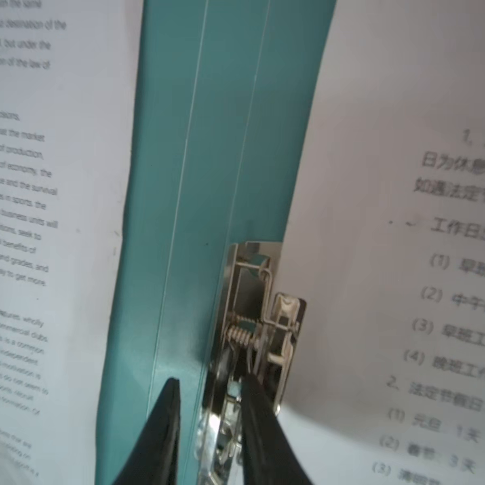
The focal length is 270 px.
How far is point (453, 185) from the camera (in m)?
0.08
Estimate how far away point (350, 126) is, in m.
0.08
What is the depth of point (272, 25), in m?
0.09
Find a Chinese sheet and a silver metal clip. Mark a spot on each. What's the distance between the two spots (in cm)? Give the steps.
Chinese sheet: at (445, 260), depth ≈ 8.2 cm
Silver metal clip: at (257, 329), depth ≈ 9.4 cm
Difference in the image plane ≈ 6.0 cm
Depth difference = 9.4 - 8.2 = 1.2 cm
Total distance = √(difference in the image plane² + depth difference²) = √(6.0² + 1.2²) = 6.1 cm
